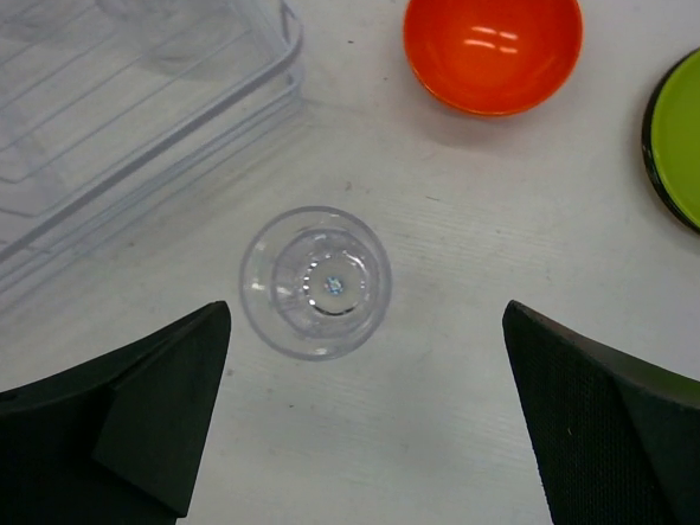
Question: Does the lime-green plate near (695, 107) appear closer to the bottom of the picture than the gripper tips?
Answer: No.

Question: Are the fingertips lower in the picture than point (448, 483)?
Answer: No.

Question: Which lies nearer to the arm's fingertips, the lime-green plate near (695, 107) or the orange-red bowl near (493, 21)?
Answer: The orange-red bowl.

